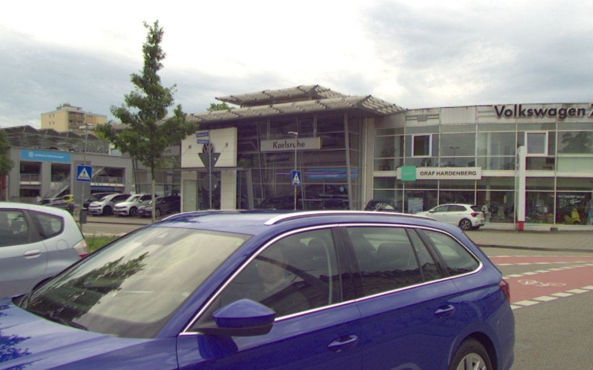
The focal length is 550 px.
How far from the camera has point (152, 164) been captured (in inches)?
651

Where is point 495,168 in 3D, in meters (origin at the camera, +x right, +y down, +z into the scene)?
(11.86, -0.93, 34.08)

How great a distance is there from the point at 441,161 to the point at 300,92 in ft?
47.8

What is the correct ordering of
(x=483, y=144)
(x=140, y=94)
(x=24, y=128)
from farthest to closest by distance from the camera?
1. (x=24, y=128)
2. (x=483, y=144)
3. (x=140, y=94)

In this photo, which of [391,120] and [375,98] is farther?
[391,120]

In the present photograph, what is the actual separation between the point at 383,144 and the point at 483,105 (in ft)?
22.4

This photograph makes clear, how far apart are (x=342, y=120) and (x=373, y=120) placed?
11.3ft

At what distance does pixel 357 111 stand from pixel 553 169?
1188 centimetres

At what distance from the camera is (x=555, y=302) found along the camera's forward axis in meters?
9.11

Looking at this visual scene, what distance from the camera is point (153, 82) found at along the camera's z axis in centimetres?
1658

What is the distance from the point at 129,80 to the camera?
16.3m

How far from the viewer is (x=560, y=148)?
1449 inches

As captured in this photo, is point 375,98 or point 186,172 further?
point 186,172

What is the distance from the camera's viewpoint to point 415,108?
3590cm

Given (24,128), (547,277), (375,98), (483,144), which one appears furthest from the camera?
(24,128)

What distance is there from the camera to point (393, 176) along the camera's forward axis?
123 feet

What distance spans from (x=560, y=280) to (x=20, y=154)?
6560 centimetres

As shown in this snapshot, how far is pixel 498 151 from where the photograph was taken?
115 ft

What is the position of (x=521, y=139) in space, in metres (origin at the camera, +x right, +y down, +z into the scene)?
(15.10, -2.93, 38.59)

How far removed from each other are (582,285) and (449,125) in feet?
85.2

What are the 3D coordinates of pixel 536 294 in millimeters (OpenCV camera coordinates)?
(4122, 1836, 9802)

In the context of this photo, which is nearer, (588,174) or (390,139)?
(588,174)

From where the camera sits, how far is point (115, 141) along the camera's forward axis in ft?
52.0
